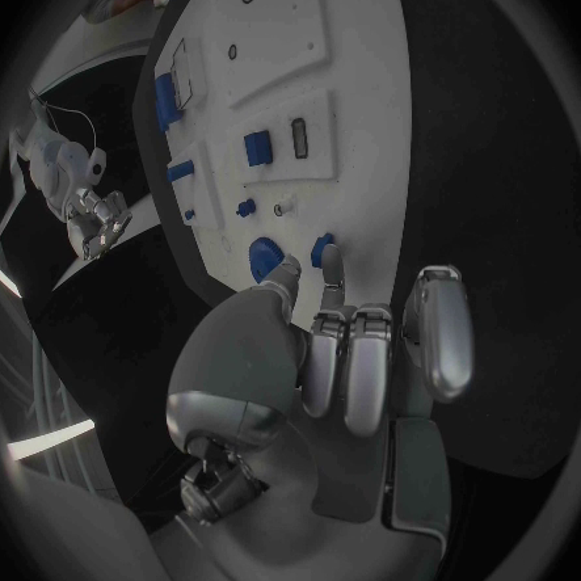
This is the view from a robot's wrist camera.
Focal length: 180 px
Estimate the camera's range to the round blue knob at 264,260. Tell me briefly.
About 0.184 m from the camera.
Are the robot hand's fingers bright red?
No, they are grey.
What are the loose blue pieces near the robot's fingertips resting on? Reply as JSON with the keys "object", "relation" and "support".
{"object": "blue pieces", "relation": "on", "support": "white table"}
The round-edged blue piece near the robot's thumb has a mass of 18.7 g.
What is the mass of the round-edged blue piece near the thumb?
18.7 g
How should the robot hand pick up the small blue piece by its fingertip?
Pinch it gently between thumb and finger.
